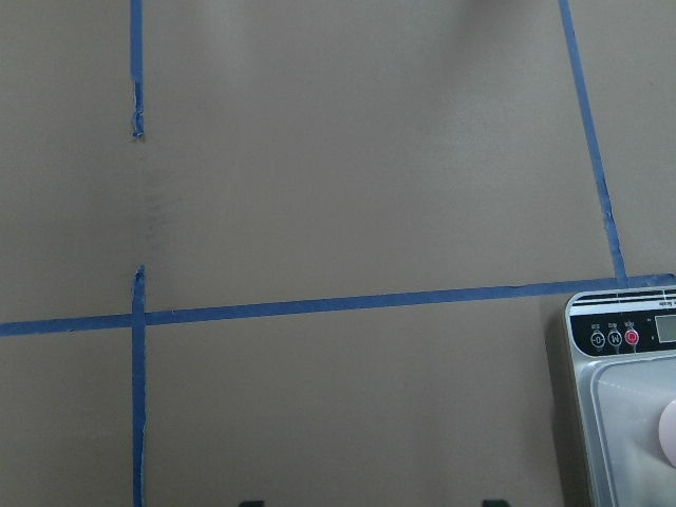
Query: Estimate depth: the point at 613,333. Tell me briefly.
Result: I'd estimate 39.1 cm.
Query: Depth reading at the point at 339,342? Tell me briefly.
Result: The depth is 38.7 cm.
Query: I'm checking: the point at 508,100 further than 100 cm from the camera? Answer yes or no.
Result: no
Query: Compute the depth of the point at 310,171 in camera coordinates. Tell me briefly.
Result: 41.3 cm.
Query: Is the point at 391,407 more distant from the camera than 80 cm? Answer yes or no.
Result: no
Query: Compute the depth of the point at 274,219 in camera coordinates. Tell me briefly.
Result: About 40.2 cm from the camera.
